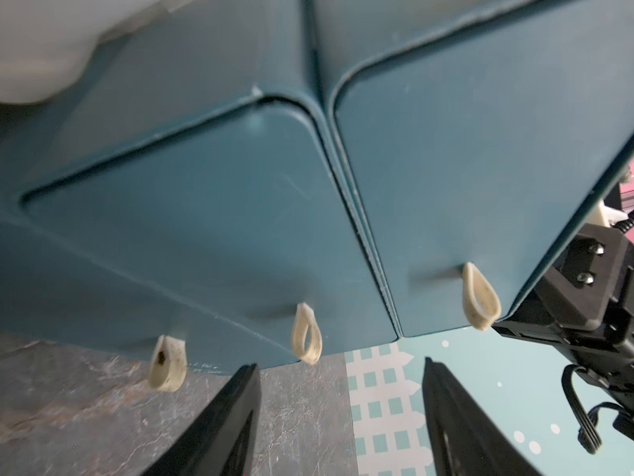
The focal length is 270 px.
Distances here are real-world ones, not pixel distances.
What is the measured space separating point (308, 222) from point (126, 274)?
0.062 meters

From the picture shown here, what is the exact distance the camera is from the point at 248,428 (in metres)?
0.091

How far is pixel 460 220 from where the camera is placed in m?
0.081

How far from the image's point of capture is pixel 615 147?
0.199 ft

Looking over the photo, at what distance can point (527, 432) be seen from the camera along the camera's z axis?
0.508m

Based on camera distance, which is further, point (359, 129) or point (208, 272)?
point (208, 272)

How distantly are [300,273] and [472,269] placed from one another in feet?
0.231

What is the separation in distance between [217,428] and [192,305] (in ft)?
0.182

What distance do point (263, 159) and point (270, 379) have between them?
0.292 metres

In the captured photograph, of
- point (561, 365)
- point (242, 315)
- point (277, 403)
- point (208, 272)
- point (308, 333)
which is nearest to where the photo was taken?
point (208, 272)

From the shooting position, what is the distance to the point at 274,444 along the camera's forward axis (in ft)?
0.913

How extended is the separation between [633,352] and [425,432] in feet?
1.795

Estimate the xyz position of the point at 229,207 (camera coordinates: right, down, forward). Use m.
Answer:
(-0.021, -0.007, 0.067)

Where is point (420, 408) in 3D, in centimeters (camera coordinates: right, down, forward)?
(23.8, 36.3, 59.6)

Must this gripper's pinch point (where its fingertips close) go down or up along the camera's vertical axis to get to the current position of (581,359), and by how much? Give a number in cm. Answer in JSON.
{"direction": "down", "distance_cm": 3.1}

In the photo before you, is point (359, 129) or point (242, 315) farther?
point (242, 315)

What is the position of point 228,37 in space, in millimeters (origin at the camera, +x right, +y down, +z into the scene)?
(-20, -43, 62)

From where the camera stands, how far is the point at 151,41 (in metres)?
0.077

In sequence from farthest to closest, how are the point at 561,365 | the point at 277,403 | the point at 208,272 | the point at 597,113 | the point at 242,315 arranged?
the point at 561,365
the point at 277,403
the point at 242,315
the point at 208,272
the point at 597,113

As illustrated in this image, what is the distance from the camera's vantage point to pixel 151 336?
0.138 metres

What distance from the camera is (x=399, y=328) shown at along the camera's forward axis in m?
0.170

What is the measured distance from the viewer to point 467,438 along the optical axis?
0.063 m

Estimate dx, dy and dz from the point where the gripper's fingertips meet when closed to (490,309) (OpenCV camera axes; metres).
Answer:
(0.060, -0.022, 0.003)

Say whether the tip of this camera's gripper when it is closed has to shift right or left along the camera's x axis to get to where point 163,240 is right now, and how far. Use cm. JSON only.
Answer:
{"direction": "left", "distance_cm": 4.9}

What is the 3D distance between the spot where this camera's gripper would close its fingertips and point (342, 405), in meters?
0.515

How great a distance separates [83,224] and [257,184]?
0.044 meters

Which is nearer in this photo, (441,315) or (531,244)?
(531,244)
